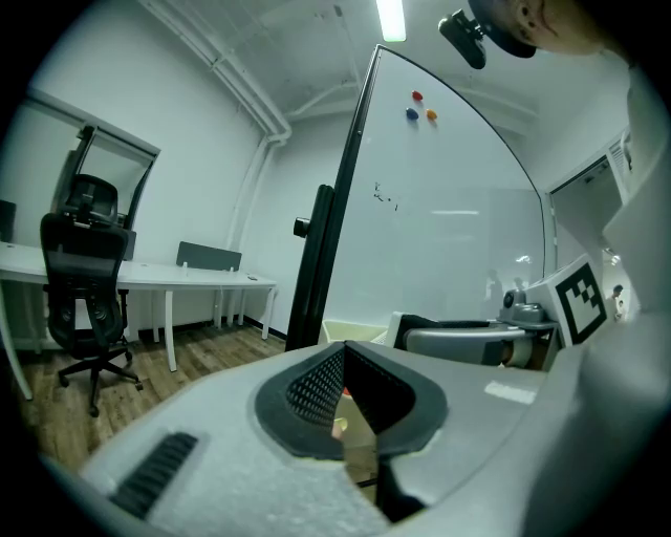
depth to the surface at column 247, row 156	172.4 cm
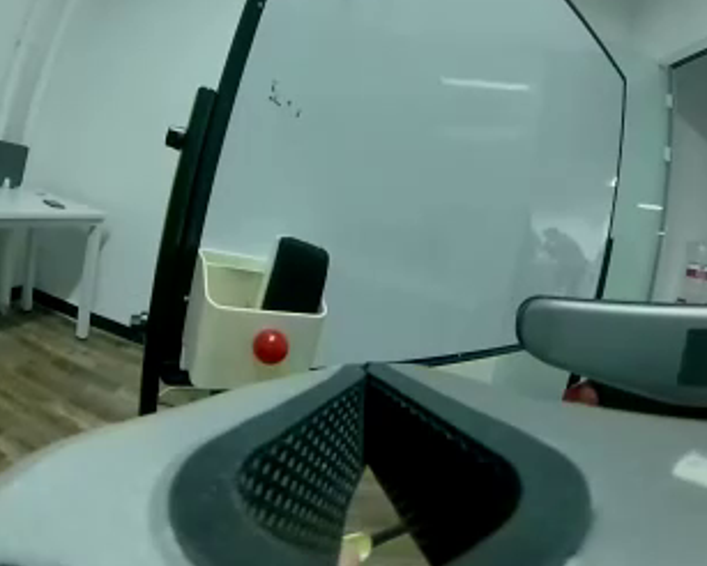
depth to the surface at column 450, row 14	43.9 cm
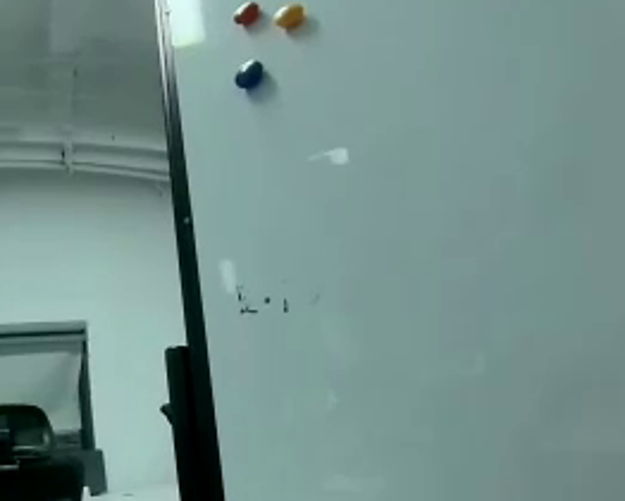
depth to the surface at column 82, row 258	202.0 cm
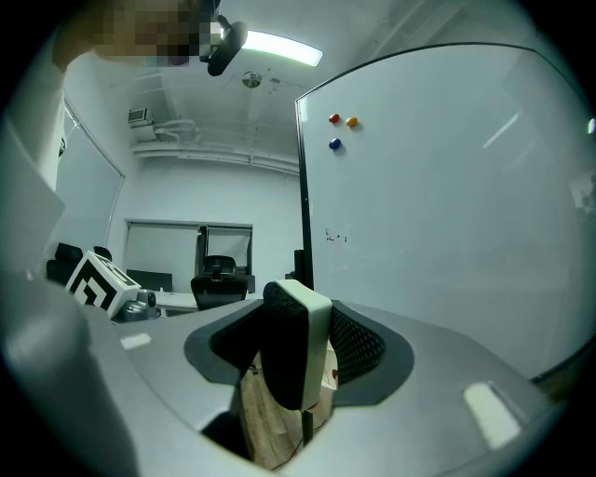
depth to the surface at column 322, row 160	31.4 cm
